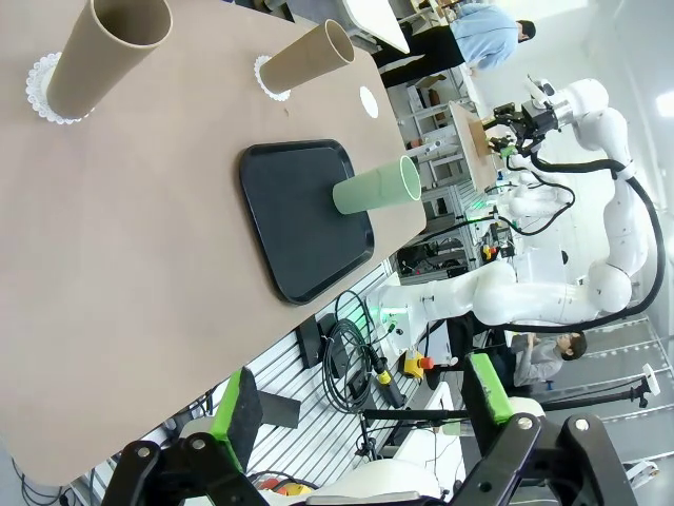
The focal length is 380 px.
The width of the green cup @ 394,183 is 7.2 cm.
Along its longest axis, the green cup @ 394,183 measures 17.3 cm.
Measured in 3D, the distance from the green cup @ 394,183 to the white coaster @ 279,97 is 26.8 cm.
